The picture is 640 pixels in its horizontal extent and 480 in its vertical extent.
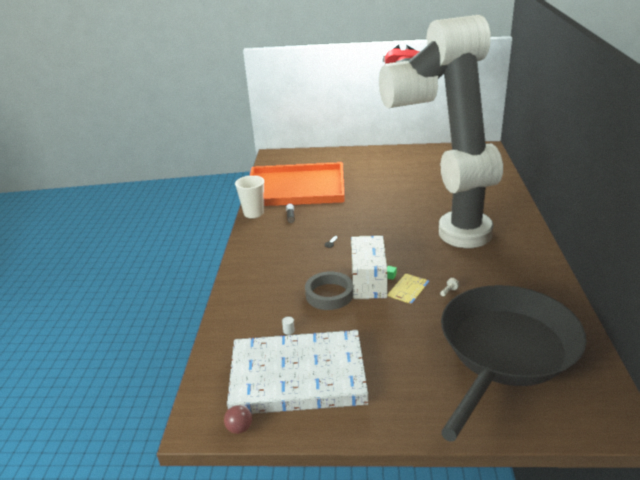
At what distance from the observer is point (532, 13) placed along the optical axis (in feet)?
4.738

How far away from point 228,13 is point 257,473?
236.9 cm

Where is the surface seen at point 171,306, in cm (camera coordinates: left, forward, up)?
(63.8, 251.1, -28.6)

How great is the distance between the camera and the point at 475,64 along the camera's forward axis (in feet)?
3.938

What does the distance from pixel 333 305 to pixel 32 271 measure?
217.6 centimetres

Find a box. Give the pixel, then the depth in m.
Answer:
[369,267], 1.140 m

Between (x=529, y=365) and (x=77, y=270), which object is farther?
(x=77, y=270)

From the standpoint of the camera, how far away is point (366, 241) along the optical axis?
1.220 m

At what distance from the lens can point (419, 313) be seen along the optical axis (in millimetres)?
1126

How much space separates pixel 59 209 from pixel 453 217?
8.851ft

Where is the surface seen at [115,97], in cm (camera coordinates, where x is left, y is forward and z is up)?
(116.1, 331.7, 80.9)

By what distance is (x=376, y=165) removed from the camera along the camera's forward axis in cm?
170.0

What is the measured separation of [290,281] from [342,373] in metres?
0.317

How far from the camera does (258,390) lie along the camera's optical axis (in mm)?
947

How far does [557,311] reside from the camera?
1.058m

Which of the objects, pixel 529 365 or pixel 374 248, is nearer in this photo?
pixel 529 365

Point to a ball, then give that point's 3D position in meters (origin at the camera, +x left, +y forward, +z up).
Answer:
[238,419], at (0.123, 0.883, -0.271)

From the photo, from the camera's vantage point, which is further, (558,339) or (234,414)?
(558,339)

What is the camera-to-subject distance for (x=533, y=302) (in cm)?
109.1
